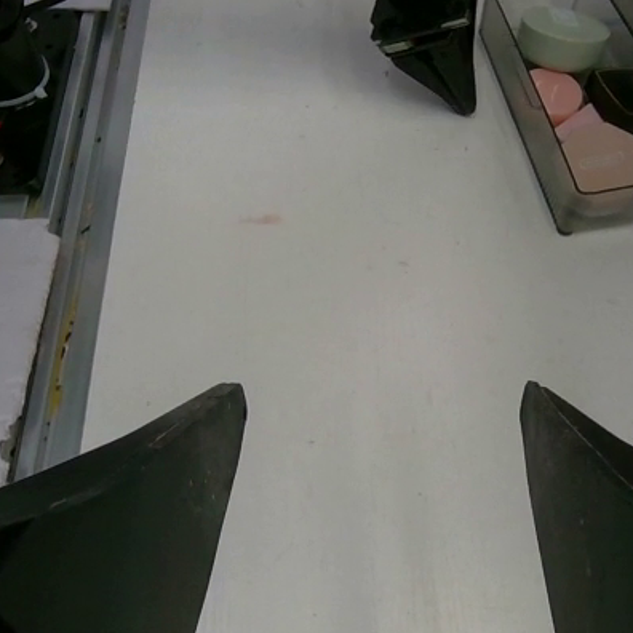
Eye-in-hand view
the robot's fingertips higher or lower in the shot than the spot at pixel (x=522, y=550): Higher.
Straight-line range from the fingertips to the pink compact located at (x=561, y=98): 434 mm.
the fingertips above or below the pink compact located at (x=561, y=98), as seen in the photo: Below.
